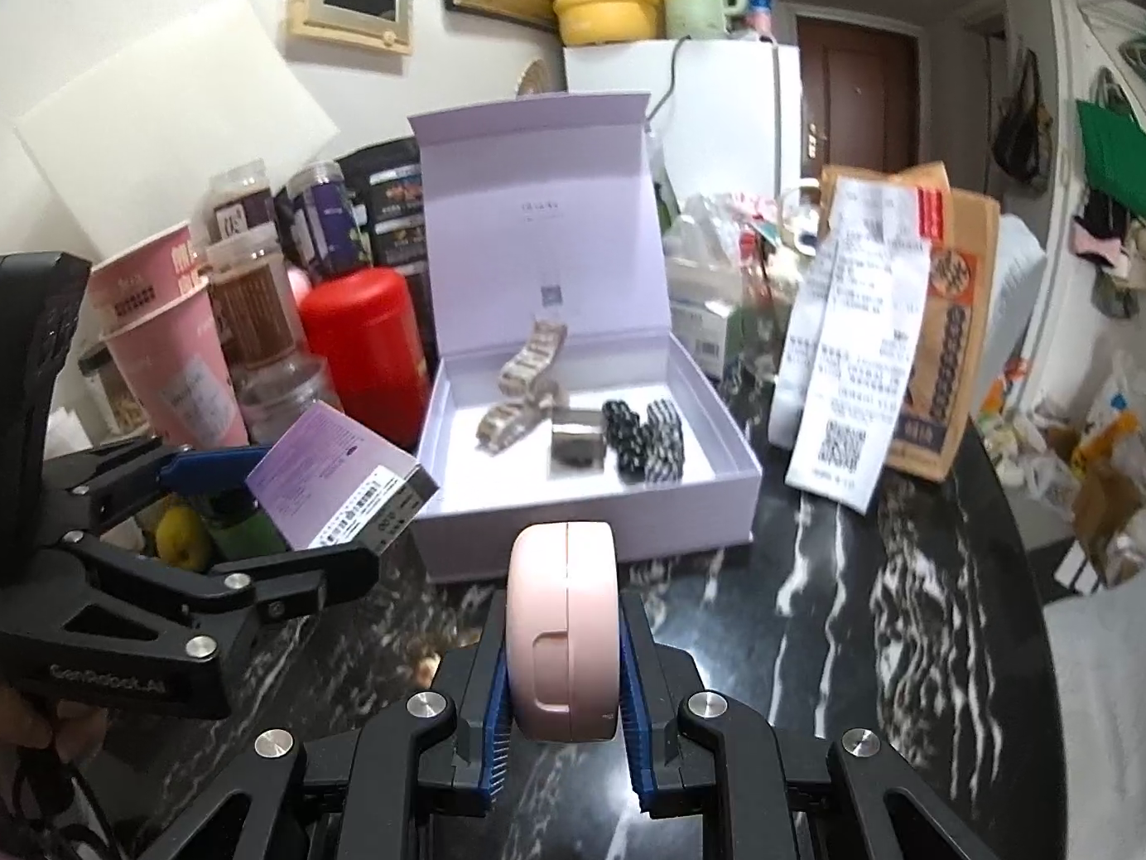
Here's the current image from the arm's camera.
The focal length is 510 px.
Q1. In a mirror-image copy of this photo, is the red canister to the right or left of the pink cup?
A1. left

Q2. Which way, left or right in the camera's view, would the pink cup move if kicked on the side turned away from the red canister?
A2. right

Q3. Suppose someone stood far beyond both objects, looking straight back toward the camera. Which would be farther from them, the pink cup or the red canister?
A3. the pink cup

